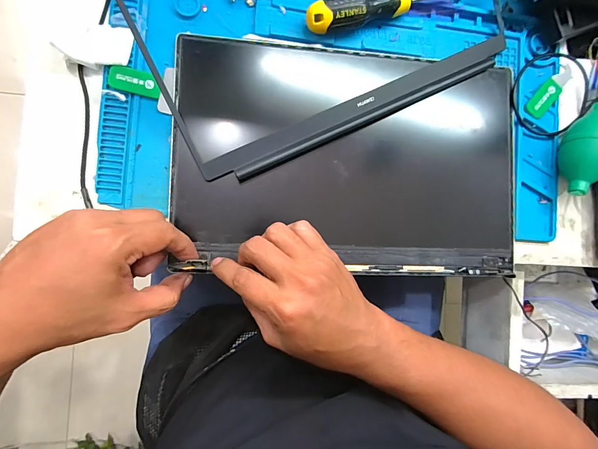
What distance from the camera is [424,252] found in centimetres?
32.5

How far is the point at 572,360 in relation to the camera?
1.435 feet

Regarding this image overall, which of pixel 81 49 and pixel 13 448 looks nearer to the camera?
pixel 81 49

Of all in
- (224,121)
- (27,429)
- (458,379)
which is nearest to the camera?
(458,379)

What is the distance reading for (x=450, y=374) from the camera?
0.27 metres

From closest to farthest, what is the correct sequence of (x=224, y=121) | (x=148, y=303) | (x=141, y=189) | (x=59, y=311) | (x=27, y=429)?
(x=59, y=311)
(x=148, y=303)
(x=141, y=189)
(x=224, y=121)
(x=27, y=429)

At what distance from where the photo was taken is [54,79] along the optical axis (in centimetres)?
29.3

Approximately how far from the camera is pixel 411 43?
0.33 m

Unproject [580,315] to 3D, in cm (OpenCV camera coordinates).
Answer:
(35.6, 11.6, 39.7)

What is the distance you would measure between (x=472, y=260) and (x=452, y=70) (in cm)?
20.3

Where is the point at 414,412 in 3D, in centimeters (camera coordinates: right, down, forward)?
(10.4, 17.1, 28.4)

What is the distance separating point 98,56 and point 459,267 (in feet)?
1.34

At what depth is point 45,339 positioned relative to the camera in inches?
7.74

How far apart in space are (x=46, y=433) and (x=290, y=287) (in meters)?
1.22

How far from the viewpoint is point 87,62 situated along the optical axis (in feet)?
0.93

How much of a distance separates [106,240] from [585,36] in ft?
1.82

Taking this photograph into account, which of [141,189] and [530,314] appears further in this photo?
[530,314]

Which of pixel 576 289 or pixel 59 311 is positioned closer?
pixel 59 311

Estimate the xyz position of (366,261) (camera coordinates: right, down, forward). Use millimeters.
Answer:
(68, 38, 318)

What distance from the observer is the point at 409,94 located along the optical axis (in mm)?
321

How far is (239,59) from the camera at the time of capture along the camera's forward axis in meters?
0.73

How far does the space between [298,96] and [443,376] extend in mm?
682

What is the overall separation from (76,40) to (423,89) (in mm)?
333
